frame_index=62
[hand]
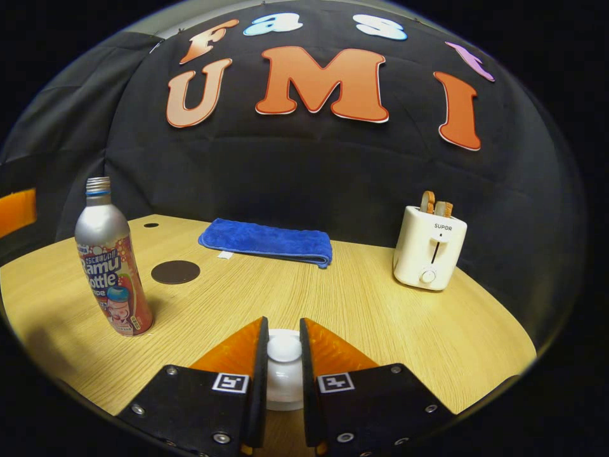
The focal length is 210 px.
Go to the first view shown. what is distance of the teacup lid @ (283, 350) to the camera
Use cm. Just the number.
10.6
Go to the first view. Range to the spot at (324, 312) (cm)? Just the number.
27.1
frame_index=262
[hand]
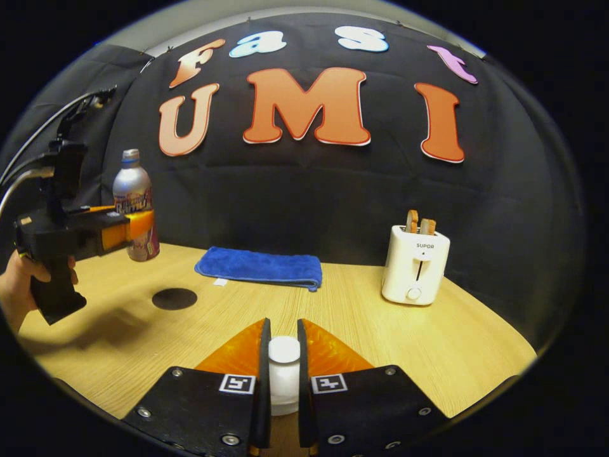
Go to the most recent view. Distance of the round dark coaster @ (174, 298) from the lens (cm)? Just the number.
32.6
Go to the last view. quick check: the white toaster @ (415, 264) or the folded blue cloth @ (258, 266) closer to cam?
white toaster
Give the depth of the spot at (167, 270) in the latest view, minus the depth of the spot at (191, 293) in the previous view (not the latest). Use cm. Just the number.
18.3
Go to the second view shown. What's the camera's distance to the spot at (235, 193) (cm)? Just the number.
58.1
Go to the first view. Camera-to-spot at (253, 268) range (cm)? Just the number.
38.2
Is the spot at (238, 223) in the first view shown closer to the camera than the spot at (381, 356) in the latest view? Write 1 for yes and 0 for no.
0
